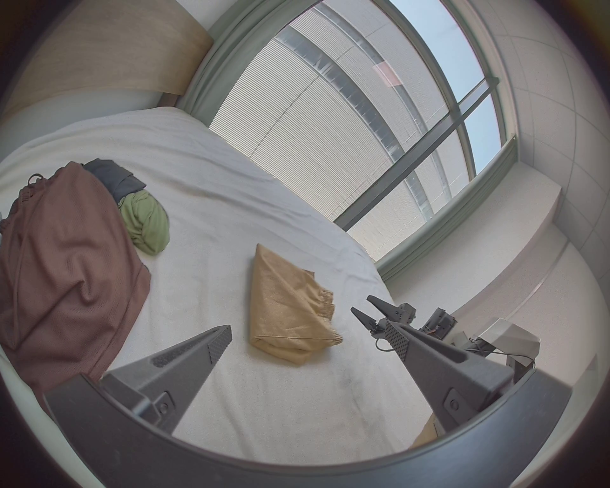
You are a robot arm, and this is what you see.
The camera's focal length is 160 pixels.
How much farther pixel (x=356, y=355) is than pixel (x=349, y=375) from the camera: 7.1 centimeters.
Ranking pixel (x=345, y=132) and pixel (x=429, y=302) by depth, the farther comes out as pixel (x=429, y=302).
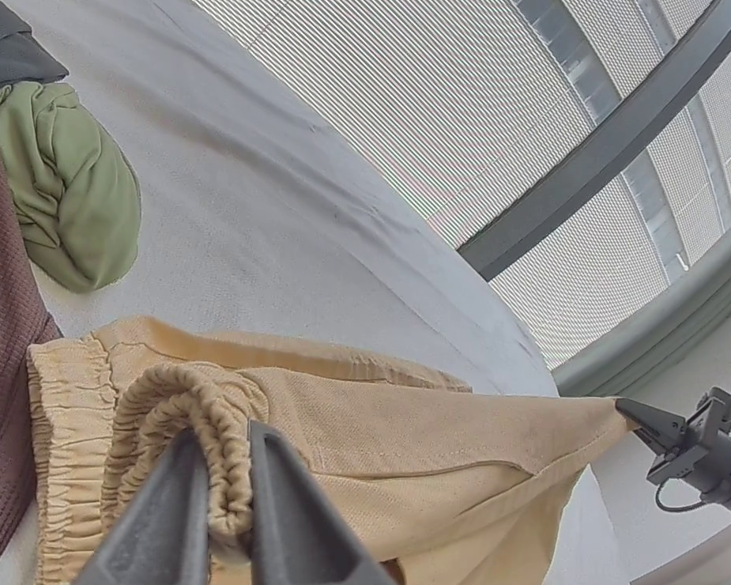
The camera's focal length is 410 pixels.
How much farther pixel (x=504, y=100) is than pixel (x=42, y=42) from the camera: 102.0 centimeters.
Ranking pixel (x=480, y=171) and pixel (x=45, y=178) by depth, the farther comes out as pixel (x=480, y=171).
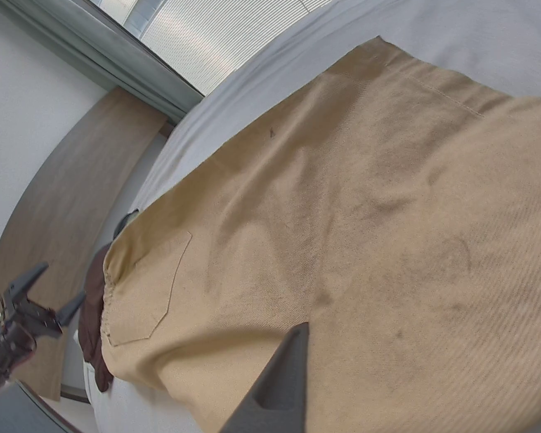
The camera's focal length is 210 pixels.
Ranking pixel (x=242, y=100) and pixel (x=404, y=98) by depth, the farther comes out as pixel (x=242, y=100).
